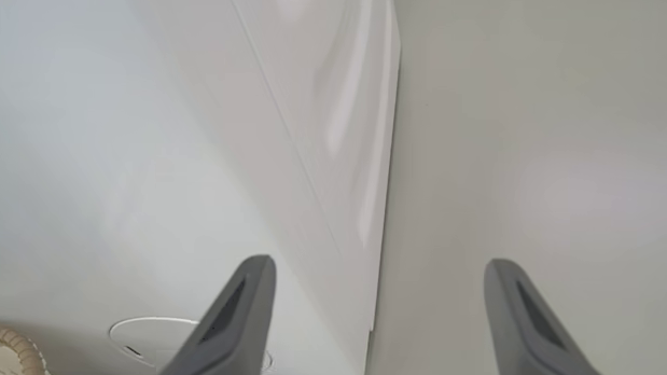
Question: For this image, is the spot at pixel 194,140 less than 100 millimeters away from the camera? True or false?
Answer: false

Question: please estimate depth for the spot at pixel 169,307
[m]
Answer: Estimated at 0.302 meters.

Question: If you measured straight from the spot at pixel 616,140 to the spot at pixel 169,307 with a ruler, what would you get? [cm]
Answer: I get 40.5 centimeters.

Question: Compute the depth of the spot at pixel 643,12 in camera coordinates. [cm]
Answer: Depth: 57.9 centimeters.

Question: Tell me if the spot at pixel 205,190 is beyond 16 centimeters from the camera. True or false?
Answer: true

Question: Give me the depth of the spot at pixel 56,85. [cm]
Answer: The spot at pixel 56,85 sits about 17.9 centimeters away.

